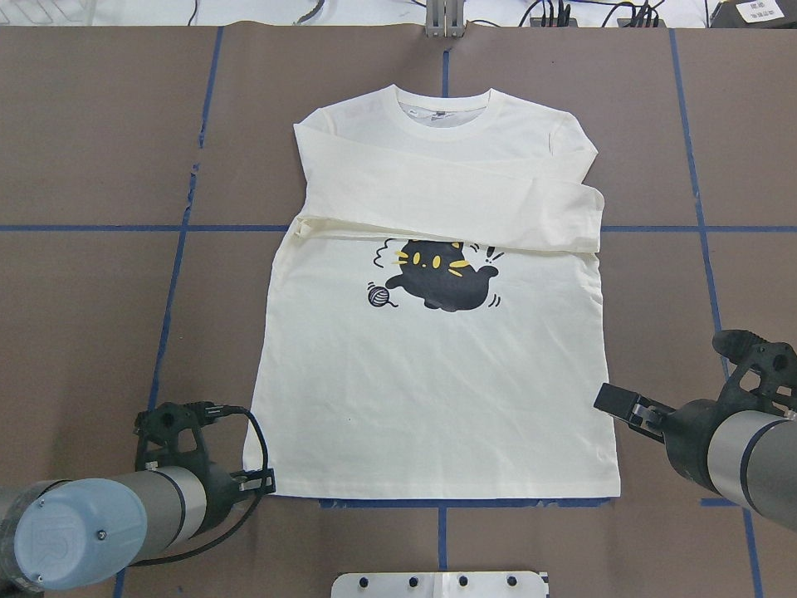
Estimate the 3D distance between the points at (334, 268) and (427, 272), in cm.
13.9
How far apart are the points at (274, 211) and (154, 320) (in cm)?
23.5
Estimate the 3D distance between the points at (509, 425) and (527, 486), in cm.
8.2
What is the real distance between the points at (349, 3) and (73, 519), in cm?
109.6
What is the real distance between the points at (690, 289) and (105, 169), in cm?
93.4
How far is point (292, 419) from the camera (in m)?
0.790
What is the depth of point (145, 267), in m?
0.869
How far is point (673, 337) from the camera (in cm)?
84.0
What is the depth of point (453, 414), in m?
0.795
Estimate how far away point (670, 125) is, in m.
0.974
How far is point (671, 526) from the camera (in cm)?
75.0
